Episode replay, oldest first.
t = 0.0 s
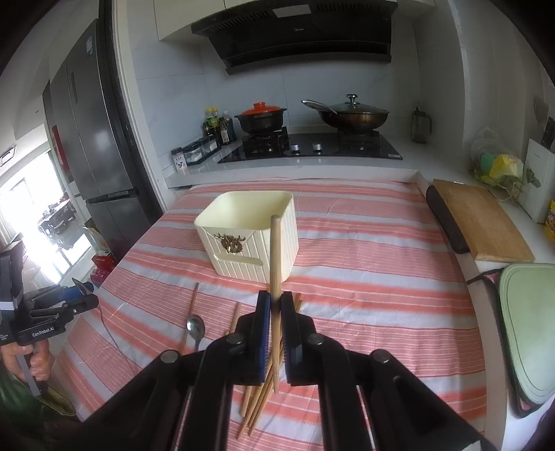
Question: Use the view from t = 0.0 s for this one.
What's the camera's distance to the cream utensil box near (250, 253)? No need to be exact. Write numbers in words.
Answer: three hundred fifty millimetres

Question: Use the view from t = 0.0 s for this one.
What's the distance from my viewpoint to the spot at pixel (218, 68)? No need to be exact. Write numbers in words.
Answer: nine hundred sixty-two millimetres

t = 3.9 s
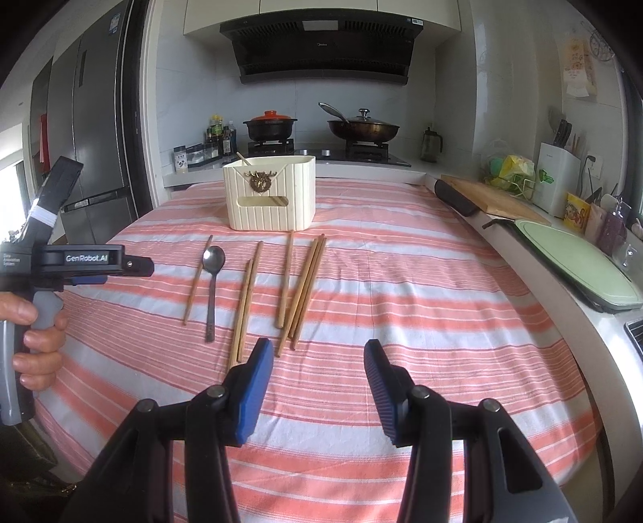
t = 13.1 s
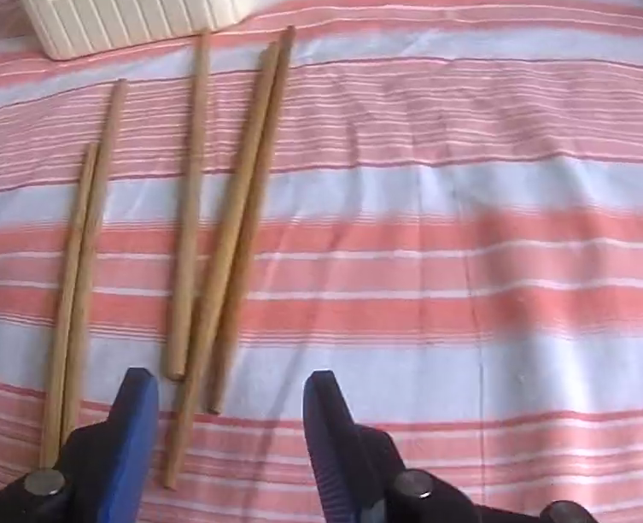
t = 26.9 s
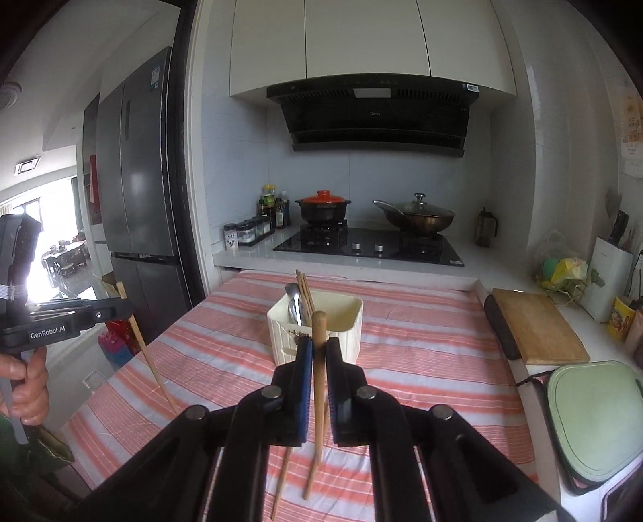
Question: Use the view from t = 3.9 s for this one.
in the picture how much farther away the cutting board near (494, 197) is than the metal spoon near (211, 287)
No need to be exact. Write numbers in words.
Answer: one hundred sixty-nine millimetres

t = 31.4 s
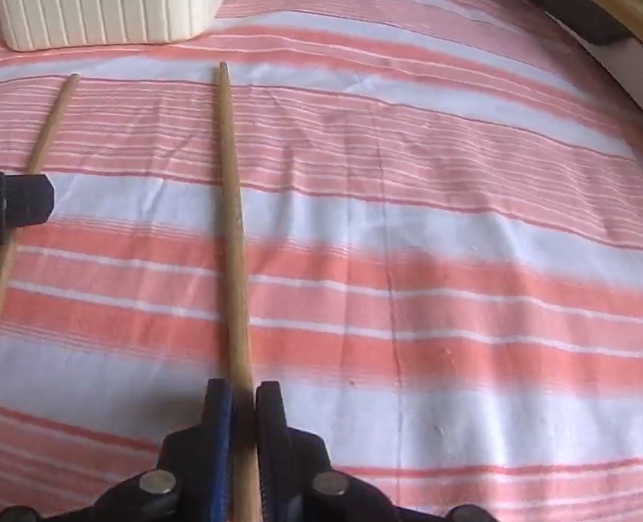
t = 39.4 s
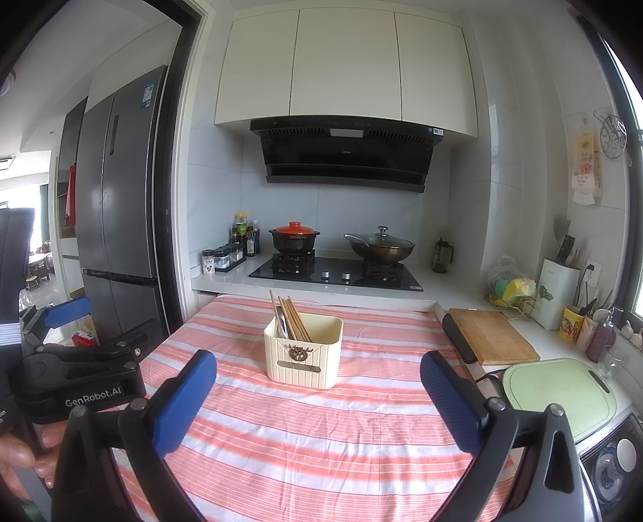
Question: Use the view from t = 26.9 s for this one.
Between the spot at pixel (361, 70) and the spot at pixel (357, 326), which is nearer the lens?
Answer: the spot at pixel (357, 326)

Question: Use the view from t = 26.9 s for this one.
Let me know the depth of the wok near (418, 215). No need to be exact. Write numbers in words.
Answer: eight hundred fifty-five millimetres

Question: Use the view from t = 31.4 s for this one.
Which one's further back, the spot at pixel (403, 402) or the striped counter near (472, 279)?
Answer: the striped counter near (472, 279)

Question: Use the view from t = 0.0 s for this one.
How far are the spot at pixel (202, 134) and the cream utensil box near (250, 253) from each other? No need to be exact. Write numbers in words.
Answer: one thousand sixty-four millimetres

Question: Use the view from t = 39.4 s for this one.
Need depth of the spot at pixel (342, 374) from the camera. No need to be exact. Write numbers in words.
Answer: five hundred sixty-six millimetres

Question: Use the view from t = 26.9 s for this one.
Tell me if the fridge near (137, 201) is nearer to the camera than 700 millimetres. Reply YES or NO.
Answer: NO

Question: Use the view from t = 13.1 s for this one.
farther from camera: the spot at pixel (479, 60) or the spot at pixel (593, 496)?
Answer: the spot at pixel (479, 60)

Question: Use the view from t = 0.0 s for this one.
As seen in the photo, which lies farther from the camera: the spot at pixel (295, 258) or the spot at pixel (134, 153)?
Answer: the spot at pixel (134, 153)

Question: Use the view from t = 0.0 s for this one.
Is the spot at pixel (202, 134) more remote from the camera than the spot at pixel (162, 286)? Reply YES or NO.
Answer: YES

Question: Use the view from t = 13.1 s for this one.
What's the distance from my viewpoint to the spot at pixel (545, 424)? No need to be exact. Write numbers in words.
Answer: one hundred forty-one millimetres

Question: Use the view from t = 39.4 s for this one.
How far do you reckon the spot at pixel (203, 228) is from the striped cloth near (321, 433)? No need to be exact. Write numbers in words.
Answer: one thousand fourteen millimetres

